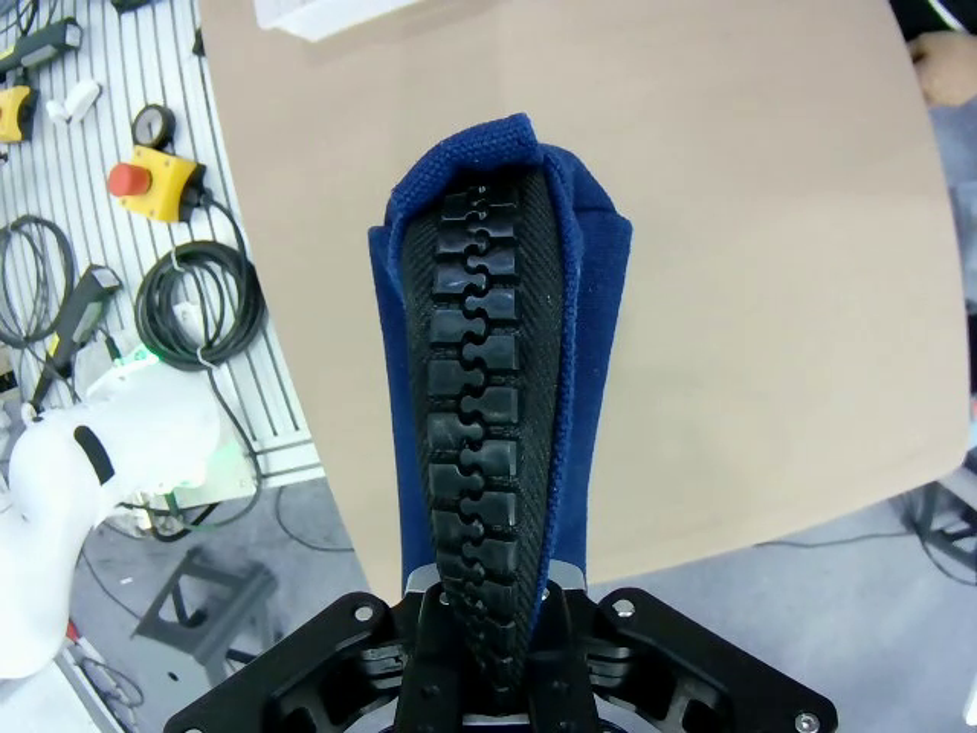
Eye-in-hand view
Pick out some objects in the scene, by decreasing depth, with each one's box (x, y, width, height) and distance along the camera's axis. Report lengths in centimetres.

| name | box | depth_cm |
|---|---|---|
| gray step stool | [133, 548, 145, 164] | 114.4 |
| coiled black cable | [0, 215, 76, 135] | 60.8 |
| black handheld device | [31, 266, 90, 145] | 56.3 |
| coiled black cable | [134, 191, 133, 351] | 54.7 |
| black round gauge | [131, 104, 45, 46] | 52.1 |
| white plastic connector | [64, 79, 37, 45] | 50.9 |
| white plastic connector | [44, 99, 26, 29] | 49.3 |

